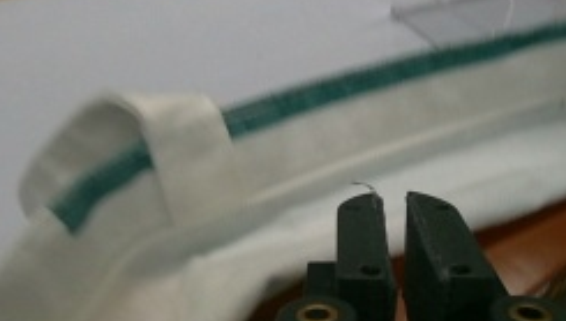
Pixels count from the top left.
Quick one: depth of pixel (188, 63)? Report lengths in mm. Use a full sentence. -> Along the camera's viewing axis, pixel (188, 63) is 356 millimetres out.
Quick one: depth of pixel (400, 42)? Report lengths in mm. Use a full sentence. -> Along the camera's viewing axis, pixel (400, 42) is 378 millimetres out.
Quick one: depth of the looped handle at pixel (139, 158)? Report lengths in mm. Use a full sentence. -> Along the camera's viewing axis, the looped handle at pixel (139, 158) is 139 millimetres out.
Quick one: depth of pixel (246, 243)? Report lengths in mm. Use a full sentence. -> Along the camera's viewing axis, pixel (246, 243) is 164 millimetres out.
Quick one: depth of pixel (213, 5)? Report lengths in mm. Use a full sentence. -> Along the camera's viewing axis, pixel (213, 5) is 419 millimetres out.
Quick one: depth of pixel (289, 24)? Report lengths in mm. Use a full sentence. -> Along the camera's viewing axis, pixel (289, 24) is 397 millimetres out.
